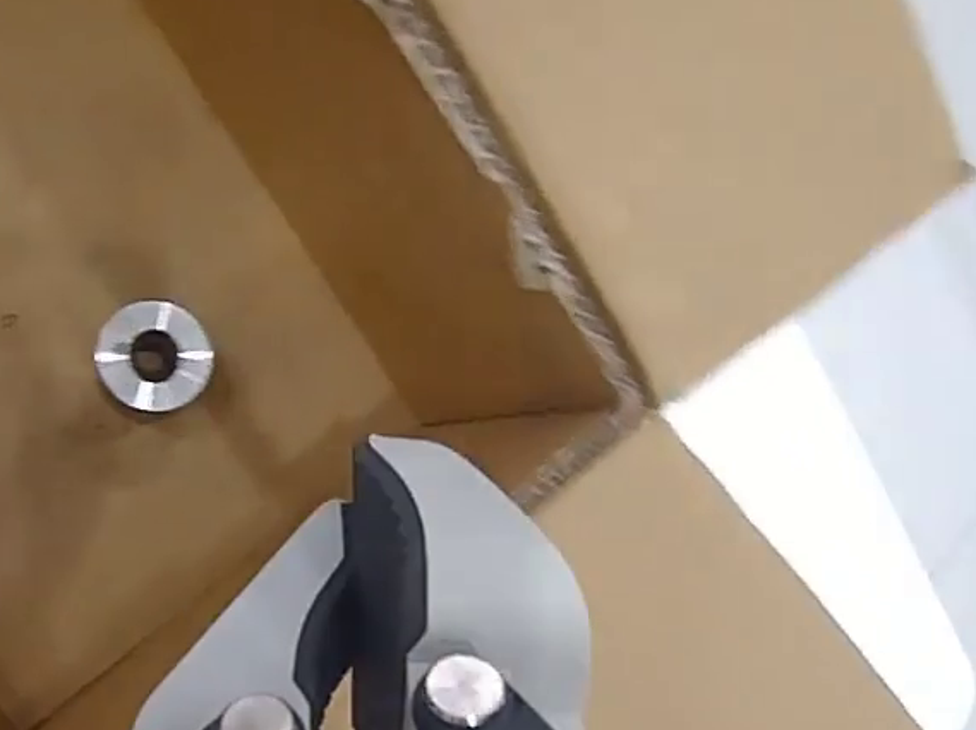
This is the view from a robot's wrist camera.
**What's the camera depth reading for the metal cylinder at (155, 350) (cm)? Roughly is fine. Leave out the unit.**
33

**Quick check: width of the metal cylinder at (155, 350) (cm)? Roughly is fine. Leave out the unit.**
5

